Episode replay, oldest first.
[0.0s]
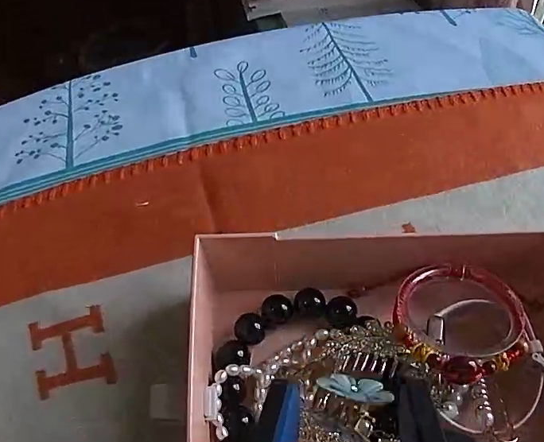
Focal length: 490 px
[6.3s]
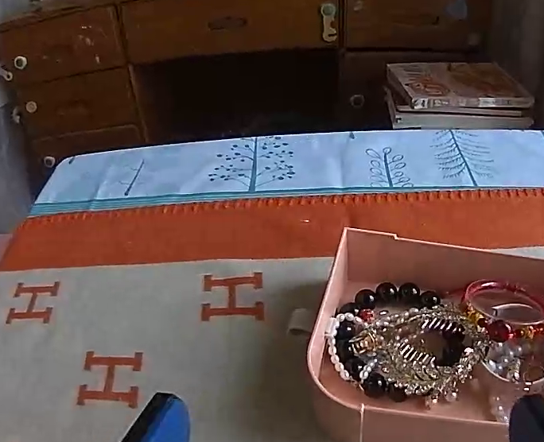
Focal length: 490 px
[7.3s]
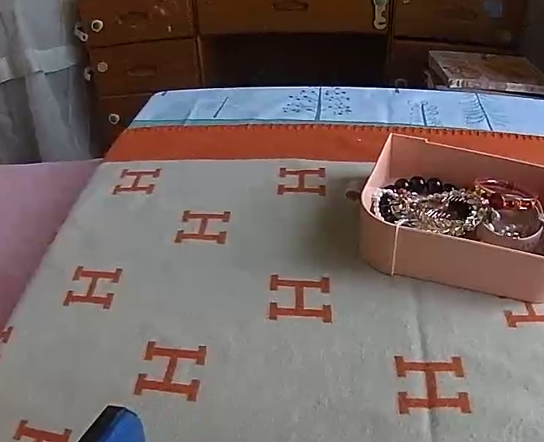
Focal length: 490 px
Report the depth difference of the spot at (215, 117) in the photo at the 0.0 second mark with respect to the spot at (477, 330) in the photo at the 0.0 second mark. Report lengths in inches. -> By about 4.5 in.
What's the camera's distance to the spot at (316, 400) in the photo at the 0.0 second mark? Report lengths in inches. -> Roughly 7.5 in from the viewpoint.
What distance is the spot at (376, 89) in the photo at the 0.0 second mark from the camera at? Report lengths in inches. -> 13.1 in, roughly.
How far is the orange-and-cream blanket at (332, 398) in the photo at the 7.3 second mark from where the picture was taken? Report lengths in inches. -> Depth: 11.4 in.
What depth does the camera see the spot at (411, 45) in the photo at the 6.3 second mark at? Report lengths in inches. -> Its depth is about 39.9 in.
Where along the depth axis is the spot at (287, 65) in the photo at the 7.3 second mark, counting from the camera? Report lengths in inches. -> Approximately 52.7 in.
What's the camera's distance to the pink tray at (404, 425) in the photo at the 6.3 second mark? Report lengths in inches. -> Depth: 8.8 in.
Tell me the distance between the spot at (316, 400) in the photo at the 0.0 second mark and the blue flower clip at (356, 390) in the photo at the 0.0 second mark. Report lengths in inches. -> Roughly 0.7 in.
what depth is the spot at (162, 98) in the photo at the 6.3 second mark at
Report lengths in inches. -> The camera is 48.1 in from the spot at (162, 98) in the photo at the 6.3 second mark.
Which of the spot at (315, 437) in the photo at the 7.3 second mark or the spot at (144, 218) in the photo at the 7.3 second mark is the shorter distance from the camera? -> It looks like the spot at (315, 437) in the photo at the 7.3 second mark is nearer.
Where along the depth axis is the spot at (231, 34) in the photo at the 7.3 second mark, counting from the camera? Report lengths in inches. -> 47.5 in from the camera.
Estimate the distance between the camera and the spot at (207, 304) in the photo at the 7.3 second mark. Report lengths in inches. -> It's roughly 14.2 in from the lens.
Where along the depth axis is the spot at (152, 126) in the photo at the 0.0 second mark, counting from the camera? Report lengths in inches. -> Estimated at 12.7 in.
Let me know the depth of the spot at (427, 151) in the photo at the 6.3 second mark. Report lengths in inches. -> The spot at (427, 151) in the photo at the 6.3 second mark sits about 18.8 in away.
